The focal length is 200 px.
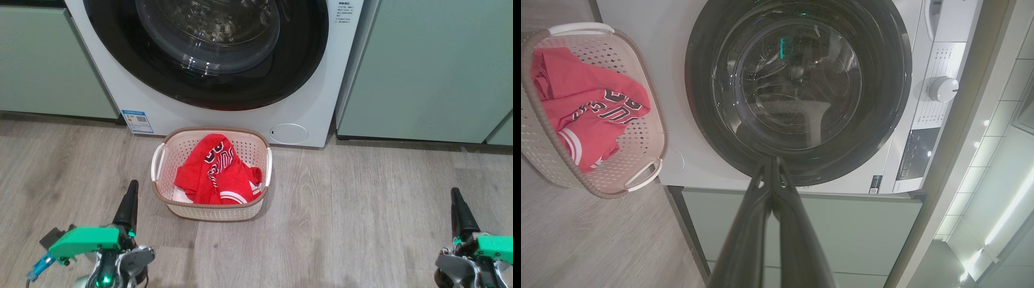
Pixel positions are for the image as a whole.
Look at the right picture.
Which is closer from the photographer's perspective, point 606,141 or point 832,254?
point 606,141

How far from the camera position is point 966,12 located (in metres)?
0.38

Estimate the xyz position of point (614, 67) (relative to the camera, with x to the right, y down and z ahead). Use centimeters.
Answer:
(-36.2, -18.5, 41.8)

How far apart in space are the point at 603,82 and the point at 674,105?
0.508 feet

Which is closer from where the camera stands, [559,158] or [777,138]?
[559,158]

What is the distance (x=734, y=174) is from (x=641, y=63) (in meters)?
0.36

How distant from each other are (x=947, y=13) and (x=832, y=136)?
343 mm

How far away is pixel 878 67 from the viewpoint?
40.4cm

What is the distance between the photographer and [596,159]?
41.4 centimetres

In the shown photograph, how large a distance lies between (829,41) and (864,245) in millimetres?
691

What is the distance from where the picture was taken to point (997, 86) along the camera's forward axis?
1.397ft

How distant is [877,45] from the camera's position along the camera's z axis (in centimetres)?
38.5

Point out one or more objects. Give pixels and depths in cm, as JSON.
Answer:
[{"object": "closed door", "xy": [797, 88], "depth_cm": 49.2}, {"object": "basket", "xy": [639, 140], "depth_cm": 50.0}]

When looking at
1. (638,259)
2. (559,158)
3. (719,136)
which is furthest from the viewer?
(638,259)

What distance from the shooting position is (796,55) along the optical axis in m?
0.46

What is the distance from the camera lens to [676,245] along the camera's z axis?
0.81 metres

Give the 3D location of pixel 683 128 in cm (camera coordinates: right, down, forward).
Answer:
(-26.8, -6.6, 55.1)

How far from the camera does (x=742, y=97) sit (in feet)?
1.70
